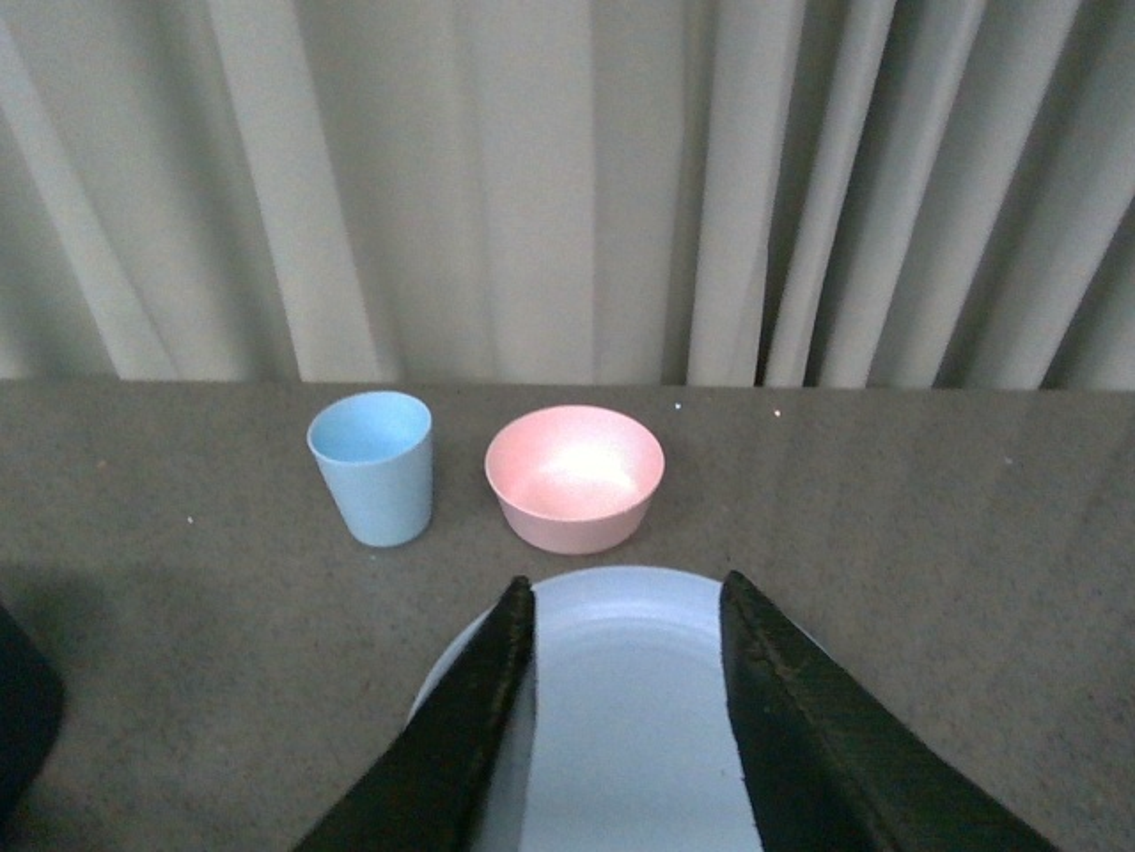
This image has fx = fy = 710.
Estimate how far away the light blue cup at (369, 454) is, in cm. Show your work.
Physical span ~ 10.3 cm
Edges: (369, 393), (369, 545)
Span in the image = 545 - 393 = 152 px
Distance = focal length * physical span / span in the image = 710 * 10.3 / 152 = 48.1 cm
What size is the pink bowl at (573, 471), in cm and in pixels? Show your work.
Physical span ~ 11.6 cm
Edges: (488, 479), (660, 479)
Span in the image = 660 - 488 = 172 px
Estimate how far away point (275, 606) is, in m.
0.441
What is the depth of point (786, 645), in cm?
8.1
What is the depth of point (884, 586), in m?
0.449
